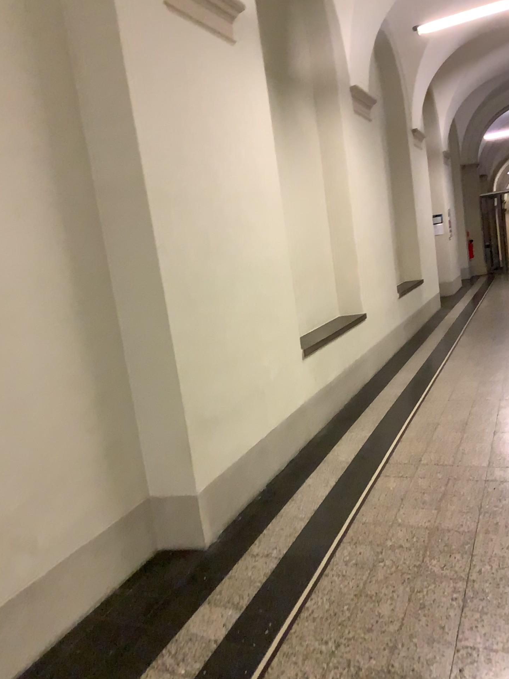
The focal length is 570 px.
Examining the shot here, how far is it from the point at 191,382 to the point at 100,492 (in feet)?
2.29

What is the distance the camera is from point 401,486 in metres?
3.29

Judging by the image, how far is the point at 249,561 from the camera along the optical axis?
272 centimetres

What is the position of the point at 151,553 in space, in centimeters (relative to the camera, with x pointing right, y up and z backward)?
(-53, -110, -294)

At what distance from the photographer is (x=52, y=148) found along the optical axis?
249 cm

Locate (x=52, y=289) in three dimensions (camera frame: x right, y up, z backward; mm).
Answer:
(-875, 216, -2454)

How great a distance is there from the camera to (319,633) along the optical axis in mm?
2155

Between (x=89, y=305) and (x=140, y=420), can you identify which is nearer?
(x=89, y=305)

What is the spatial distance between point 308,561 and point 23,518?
1.27m

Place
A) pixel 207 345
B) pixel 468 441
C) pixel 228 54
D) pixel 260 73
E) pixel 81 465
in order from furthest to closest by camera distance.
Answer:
1. pixel 260 73
2. pixel 468 441
3. pixel 228 54
4. pixel 207 345
5. pixel 81 465

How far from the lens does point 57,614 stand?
2.39m

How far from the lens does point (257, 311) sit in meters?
3.70

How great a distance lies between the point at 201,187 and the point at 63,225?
0.90m

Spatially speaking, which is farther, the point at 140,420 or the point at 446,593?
the point at 140,420

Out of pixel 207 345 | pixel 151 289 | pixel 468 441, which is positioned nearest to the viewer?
pixel 151 289

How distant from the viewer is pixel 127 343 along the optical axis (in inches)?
113

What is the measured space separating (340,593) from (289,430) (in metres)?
1.72

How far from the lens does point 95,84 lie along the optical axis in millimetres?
2680

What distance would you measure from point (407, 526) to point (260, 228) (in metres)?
2.08

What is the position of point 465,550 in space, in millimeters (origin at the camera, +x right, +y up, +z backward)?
(942, -942, -2544)

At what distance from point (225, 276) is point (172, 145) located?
807 mm

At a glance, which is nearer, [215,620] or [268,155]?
[215,620]

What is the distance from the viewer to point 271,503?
334 cm
